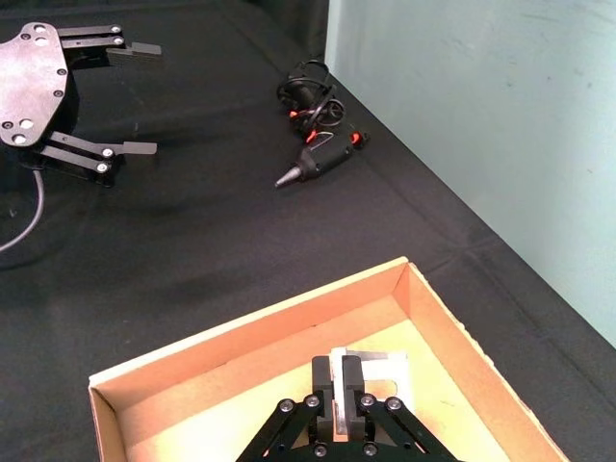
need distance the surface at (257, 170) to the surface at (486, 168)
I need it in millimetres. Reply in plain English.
Straight-line distance, the surface at (257, 170) to the surface at (486, 168): 476 millimetres.
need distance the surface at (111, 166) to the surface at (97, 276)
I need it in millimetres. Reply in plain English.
Straight-line distance, the surface at (111, 166) to the surface at (97, 276): 93 millimetres.
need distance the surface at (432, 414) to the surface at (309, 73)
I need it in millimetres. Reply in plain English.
Straight-line distance, the surface at (432, 414) to the surface at (309, 73): 339 millimetres.
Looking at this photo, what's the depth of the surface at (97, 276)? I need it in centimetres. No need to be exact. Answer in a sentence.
The range from the camera to the surface at (97, 276) is 27 centimetres.
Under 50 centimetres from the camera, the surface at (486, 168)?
Nope
